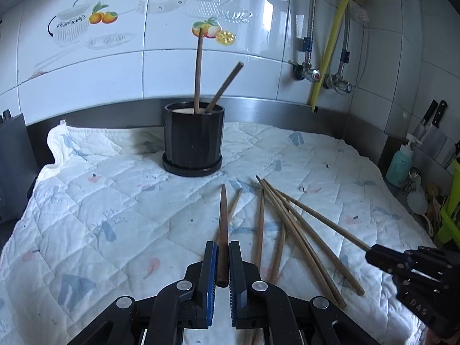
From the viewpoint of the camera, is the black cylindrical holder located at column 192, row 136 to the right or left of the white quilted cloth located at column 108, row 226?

right

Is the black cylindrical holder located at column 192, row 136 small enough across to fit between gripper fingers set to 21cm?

yes

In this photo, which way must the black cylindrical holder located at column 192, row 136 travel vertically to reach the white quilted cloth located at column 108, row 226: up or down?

down

